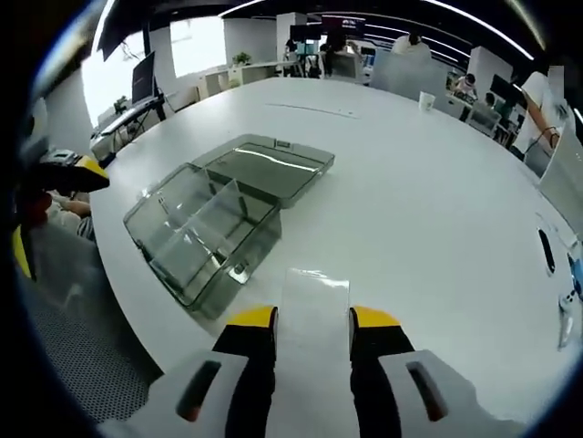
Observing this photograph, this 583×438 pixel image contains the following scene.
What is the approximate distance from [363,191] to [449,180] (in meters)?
0.189

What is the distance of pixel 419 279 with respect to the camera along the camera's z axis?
0.527 feet

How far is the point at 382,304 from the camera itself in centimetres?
14.8

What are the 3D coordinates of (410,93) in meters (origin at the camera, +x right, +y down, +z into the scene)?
(0.614, -0.756, 0.831)

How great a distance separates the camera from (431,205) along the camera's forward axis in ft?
0.744

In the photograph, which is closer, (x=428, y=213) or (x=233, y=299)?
(x=233, y=299)

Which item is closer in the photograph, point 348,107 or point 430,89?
point 348,107

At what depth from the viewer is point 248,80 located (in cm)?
304.0

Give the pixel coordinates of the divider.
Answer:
(313,297)

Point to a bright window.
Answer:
(195, 46)

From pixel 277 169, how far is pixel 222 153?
97 millimetres

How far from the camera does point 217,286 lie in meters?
0.122

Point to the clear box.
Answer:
(213,223)

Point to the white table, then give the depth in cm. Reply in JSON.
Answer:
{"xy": [428, 210], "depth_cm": 22.2}

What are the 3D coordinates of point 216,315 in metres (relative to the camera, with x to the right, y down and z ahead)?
(-0.079, 0.082, 0.139)

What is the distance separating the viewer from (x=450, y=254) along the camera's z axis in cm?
17.7

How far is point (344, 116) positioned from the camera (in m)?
0.437

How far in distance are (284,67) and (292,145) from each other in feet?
14.136

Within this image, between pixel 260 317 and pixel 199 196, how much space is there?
171mm

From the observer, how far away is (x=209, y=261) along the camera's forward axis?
17.3 cm

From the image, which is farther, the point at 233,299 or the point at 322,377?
the point at 233,299
